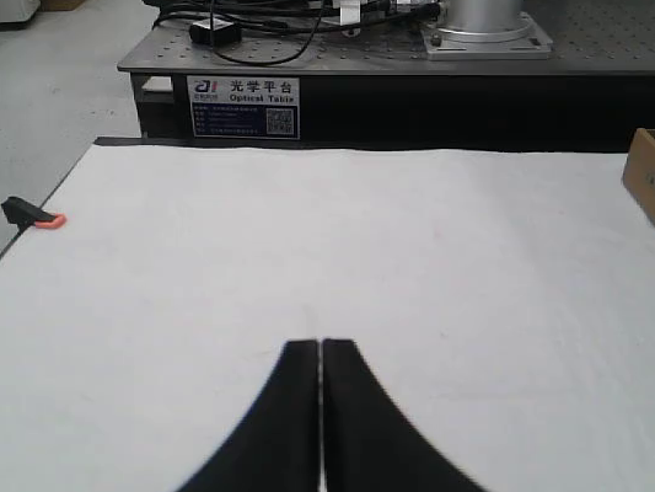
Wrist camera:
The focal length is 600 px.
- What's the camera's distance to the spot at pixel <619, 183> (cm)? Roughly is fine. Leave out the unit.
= 51
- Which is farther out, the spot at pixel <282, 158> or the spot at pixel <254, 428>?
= spot at pixel <282, 158>
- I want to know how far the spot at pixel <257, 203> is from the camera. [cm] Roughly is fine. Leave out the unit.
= 49
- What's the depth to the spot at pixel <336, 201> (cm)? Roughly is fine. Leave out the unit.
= 49
